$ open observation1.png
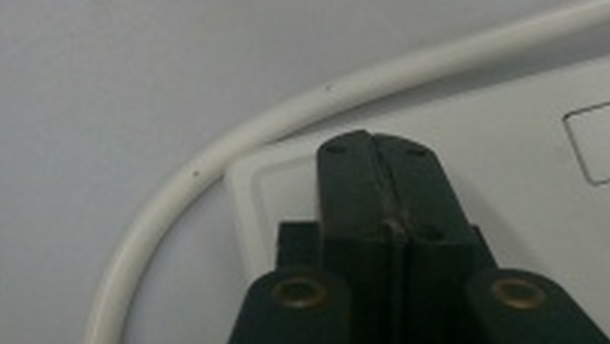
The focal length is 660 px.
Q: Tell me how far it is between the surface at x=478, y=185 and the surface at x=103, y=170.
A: 8.4cm
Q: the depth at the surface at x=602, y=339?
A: 6.3cm
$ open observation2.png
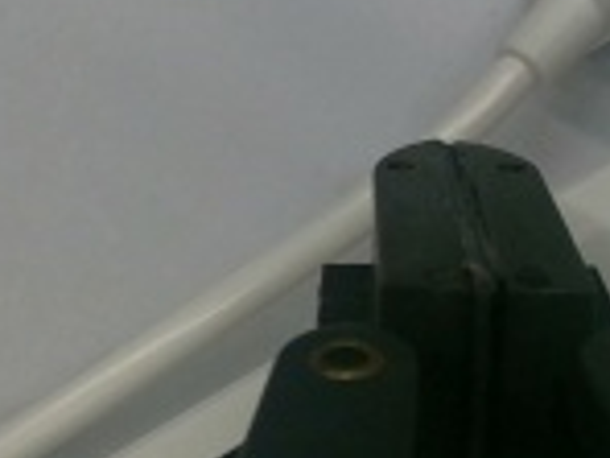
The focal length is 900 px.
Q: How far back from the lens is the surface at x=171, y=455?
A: 9.6cm
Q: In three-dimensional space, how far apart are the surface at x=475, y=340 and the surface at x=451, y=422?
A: 0.8cm
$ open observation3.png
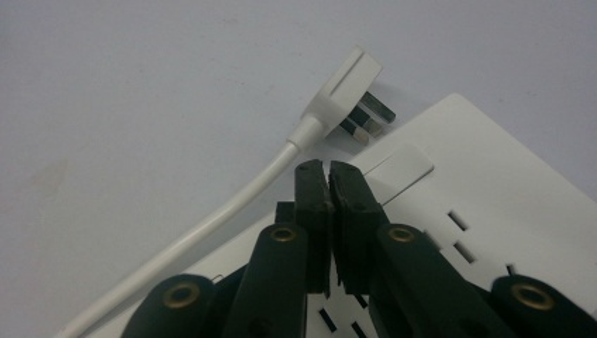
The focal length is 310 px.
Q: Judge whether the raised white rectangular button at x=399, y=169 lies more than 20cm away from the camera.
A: no
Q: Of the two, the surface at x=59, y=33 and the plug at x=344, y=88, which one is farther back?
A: the surface at x=59, y=33
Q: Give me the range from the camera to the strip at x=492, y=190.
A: 11.1cm
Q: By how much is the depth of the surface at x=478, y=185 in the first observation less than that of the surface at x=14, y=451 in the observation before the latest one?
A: 2.0cm
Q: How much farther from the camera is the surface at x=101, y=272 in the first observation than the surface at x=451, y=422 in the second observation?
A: 6.6cm
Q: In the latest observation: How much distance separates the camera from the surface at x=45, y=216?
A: 15.9cm
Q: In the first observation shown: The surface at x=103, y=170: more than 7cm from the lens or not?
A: yes
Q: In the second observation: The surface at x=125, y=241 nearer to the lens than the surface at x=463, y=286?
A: no
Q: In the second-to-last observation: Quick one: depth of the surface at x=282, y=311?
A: 15.0cm
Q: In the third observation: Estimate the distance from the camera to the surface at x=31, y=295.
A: 14.1cm
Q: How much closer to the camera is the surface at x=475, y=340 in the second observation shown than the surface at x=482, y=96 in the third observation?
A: 7.9cm
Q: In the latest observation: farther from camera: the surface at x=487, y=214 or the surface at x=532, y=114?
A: the surface at x=532, y=114
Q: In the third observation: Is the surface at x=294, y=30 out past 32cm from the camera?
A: no
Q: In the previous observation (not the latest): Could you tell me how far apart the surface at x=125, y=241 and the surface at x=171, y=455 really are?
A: 6.8cm
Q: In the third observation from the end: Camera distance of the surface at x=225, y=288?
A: 14.3cm
